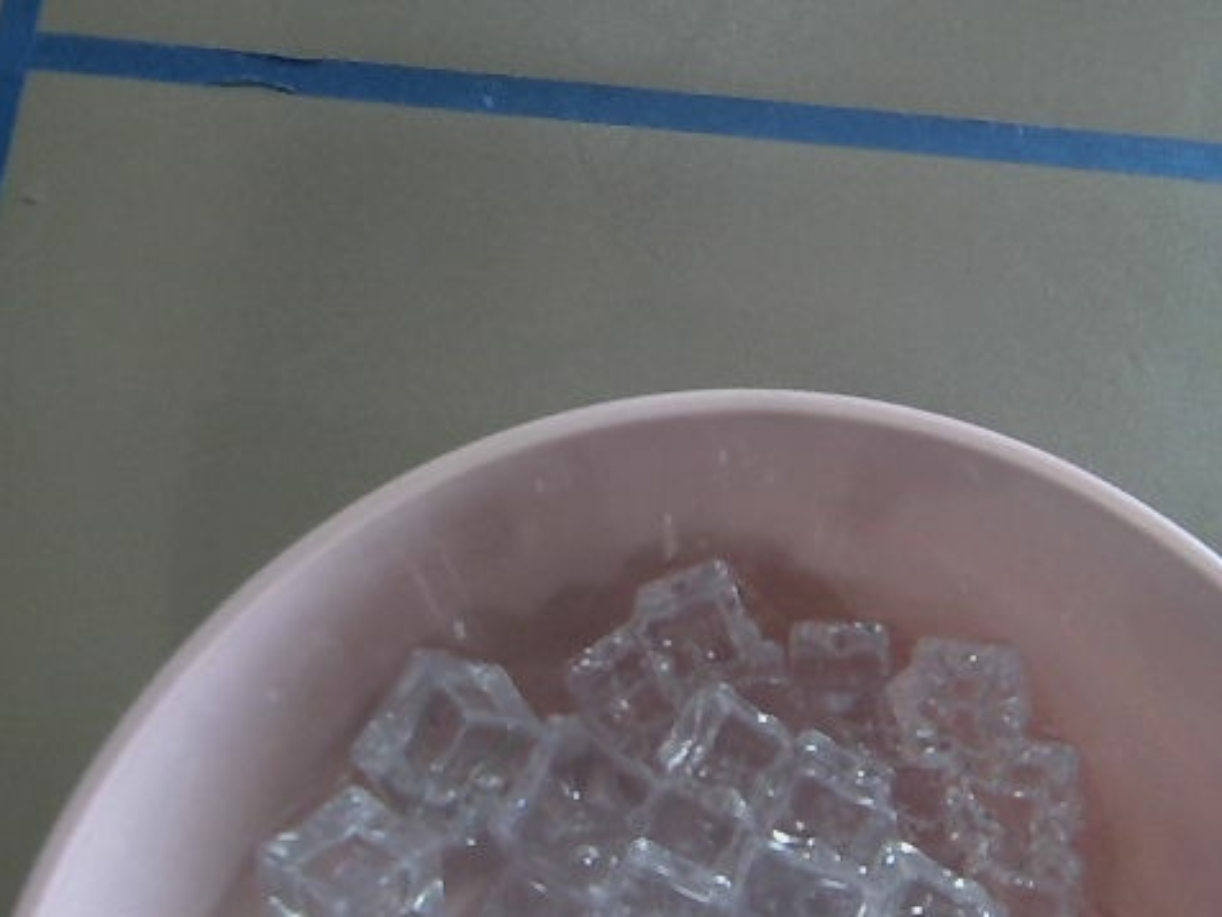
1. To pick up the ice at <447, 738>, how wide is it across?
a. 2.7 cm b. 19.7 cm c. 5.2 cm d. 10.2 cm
a. 2.7 cm
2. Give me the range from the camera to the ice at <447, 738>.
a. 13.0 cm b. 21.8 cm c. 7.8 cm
b. 21.8 cm
